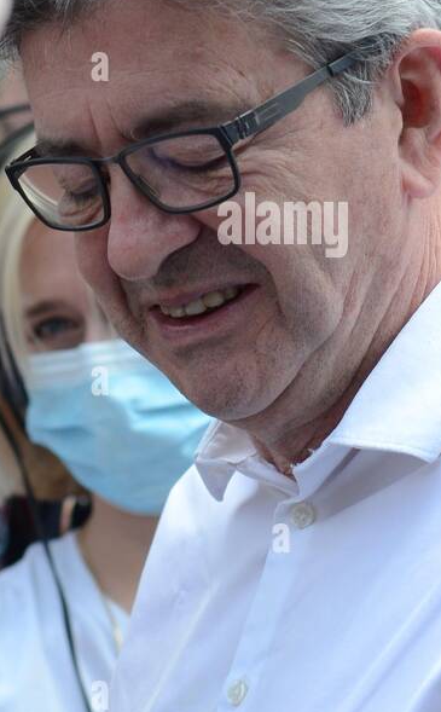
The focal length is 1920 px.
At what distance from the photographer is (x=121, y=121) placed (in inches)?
70.1

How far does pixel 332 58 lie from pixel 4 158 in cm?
99

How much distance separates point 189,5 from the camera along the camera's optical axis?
1733 millimetres

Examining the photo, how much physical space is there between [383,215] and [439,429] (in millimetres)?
219

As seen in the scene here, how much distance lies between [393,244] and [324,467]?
22 cm

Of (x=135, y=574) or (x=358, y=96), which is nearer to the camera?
(x=358, y=96)

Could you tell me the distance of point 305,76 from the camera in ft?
5.81

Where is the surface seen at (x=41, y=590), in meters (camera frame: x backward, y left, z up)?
(-2.69, 0.25, -0.33)

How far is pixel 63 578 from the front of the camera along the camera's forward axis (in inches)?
107

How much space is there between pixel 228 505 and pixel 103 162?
430 millimetres

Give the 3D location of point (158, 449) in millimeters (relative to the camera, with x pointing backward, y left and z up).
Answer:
(-2646, 85, -128)

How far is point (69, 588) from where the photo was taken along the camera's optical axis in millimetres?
2695

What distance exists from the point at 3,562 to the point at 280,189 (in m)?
1.19

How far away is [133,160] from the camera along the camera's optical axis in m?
1.80

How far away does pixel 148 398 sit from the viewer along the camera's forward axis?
8.75 ft

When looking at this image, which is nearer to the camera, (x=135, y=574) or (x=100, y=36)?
(x=100, y=36)

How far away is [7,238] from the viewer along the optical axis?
2677 mm

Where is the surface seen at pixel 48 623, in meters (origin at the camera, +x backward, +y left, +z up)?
(-2.64, 0.23, -0.36)

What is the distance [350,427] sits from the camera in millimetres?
1768

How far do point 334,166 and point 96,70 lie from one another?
240 millimetres
